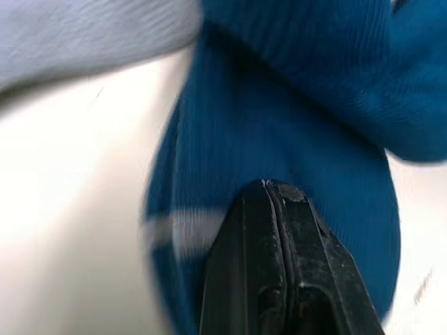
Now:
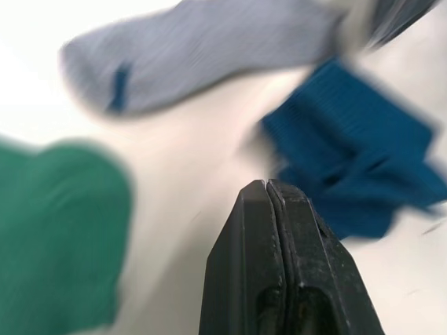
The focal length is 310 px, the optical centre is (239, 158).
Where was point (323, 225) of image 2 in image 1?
on the gripper
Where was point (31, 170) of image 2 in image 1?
out of view
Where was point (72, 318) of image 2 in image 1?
out of view
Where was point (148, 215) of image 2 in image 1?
out of view
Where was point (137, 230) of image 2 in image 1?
out of view
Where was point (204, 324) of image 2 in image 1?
on the gripper
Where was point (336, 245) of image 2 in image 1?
on the gripper
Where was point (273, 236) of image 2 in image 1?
on the gripper
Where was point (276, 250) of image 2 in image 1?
on the gripper
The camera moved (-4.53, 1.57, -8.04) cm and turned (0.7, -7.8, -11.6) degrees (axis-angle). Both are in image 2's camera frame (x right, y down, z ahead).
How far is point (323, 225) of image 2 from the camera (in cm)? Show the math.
Same point in image 1: it moves with the camera, so can't triangulate
Depth by eye ≈ 7.1 cm
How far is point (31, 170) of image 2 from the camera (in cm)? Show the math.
Same point in image 1: out of view, so can't triangulate
Depth by eye ≈ 14.5 cm
